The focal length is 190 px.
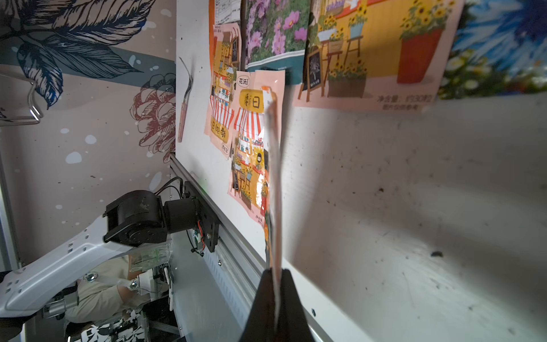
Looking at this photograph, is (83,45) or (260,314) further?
(83,45)

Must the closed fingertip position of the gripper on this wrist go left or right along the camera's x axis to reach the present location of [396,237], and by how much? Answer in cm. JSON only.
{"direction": "right", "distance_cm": 7.9}

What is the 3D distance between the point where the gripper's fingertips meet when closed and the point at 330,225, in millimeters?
85

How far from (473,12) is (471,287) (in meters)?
0.128

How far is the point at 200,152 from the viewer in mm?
414

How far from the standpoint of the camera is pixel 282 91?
0.623ft

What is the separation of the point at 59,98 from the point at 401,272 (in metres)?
0.742

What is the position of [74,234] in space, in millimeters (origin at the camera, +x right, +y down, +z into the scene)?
(-590, 182, 566)

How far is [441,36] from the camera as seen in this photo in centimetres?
10.0

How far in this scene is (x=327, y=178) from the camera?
165mm

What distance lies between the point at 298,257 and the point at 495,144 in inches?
6.42

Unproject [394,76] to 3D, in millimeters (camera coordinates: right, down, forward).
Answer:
(74, -53, 119)

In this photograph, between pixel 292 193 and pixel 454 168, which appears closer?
pixel 454 168

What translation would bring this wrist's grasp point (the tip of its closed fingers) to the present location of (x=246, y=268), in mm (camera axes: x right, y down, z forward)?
(-43, 89, 193)

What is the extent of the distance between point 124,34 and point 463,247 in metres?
0.744

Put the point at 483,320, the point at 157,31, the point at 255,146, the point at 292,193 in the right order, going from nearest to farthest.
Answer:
the point at 483,320, the point at 292,193, the point at 255,146, the point at 157,31

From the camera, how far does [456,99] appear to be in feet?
0.325

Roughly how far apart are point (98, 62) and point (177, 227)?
46.4 centimetres

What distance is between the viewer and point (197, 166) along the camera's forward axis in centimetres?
43.9

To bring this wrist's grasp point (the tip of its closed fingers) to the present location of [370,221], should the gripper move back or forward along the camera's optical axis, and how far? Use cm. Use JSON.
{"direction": "forward", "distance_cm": 4.3}

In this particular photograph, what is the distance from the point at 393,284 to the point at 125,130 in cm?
70.7

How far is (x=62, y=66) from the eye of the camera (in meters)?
0.463

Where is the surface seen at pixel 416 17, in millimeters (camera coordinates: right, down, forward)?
(80, -80, 108)

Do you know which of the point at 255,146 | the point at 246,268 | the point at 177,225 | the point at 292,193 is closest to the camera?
the point at 292,193

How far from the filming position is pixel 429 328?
11.5 cm

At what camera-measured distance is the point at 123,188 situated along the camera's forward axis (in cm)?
61.0

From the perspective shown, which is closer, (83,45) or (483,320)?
(483,320)
